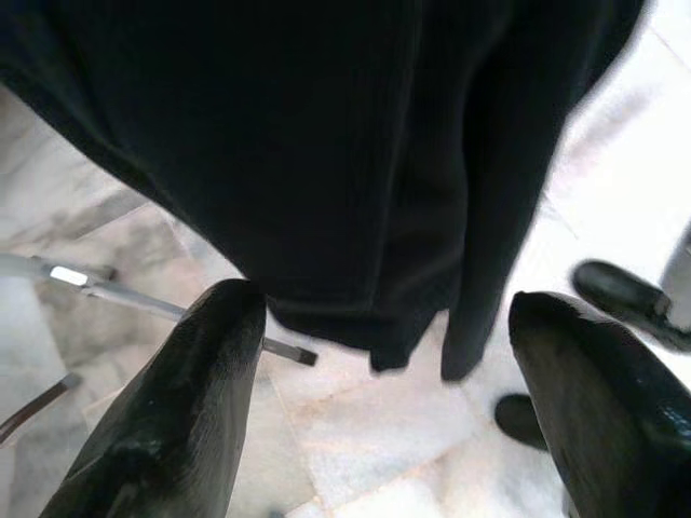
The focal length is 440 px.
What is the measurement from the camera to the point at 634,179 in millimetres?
705

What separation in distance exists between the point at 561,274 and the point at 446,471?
0.34 metres

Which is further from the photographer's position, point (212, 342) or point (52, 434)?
point (52, 434)

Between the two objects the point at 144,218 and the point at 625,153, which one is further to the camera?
the point at 144,218

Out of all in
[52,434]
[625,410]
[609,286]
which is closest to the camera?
[625,410]

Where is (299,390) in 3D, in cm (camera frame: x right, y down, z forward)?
(-8.1, 21.1, 72.0)

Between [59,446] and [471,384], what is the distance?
0.74 metres

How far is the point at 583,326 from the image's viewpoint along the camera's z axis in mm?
75

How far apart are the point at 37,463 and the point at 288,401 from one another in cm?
48.9

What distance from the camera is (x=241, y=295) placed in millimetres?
90

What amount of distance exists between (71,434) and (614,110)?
3.688 feet

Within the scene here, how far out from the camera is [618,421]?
2.48 inches

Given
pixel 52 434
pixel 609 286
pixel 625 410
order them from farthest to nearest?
pixel 52 434 > pixel 609 286 > pixel 625 410

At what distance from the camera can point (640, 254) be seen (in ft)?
2.18

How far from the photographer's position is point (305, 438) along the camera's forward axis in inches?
27.42

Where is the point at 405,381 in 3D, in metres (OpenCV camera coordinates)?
(0.088, 0.188, 0.686)

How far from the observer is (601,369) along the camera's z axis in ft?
0.22

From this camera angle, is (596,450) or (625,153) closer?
(596,450)

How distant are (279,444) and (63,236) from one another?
0.64m

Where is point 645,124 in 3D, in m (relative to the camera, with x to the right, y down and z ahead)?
(0.501, -0.233, 0.734)

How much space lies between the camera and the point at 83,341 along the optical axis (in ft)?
2.74

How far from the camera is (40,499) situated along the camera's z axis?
77.0 centimetres

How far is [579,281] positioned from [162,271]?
28.95 inches
